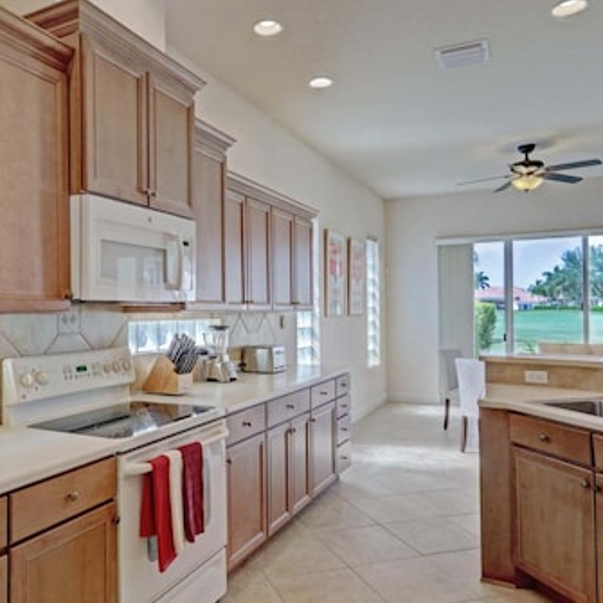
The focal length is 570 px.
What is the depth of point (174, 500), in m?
2.211
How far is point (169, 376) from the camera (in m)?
3.152
